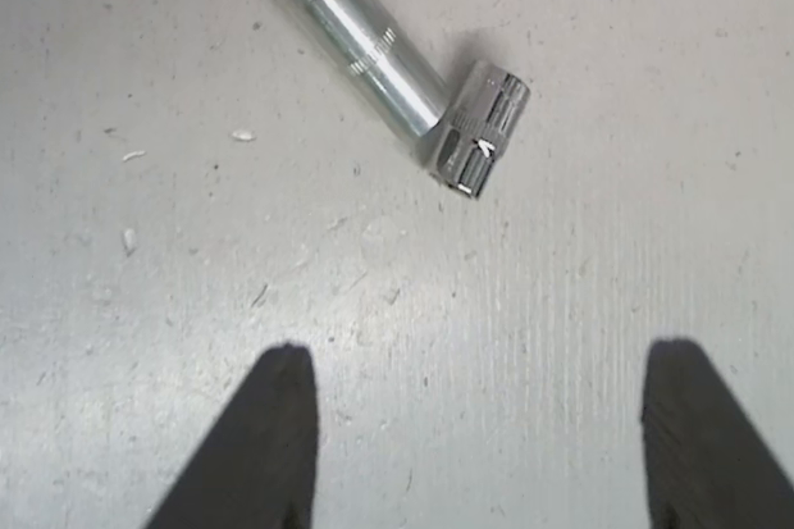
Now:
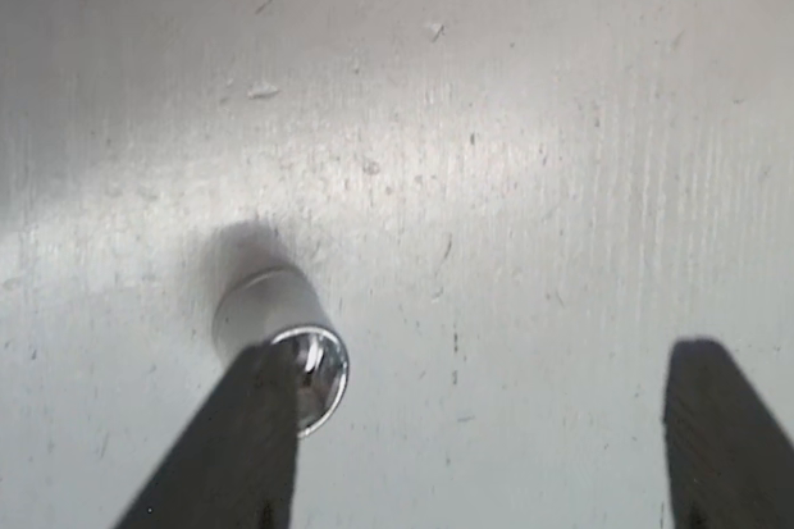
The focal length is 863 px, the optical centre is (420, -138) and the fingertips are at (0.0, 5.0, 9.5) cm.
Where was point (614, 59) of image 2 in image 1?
[534, 292]
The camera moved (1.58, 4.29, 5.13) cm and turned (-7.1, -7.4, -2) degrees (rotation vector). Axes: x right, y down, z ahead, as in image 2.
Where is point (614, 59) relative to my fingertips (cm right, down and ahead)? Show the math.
In image 1: (534, 292)
Lens distortion: small, but non-square pixels can throw off triangulation
Estimated depth: about 20.1 cm
Right of the camera: about 4.5 cm
Down from the camera: about 4.3 cm
From the fingertips = (right, down, depth) - fingertips = (4.5, 4.3, 20.1) - (0.0, 5.0, 9.5) = (4.5, -0.7, 10.6) cm
Between the fingers? no
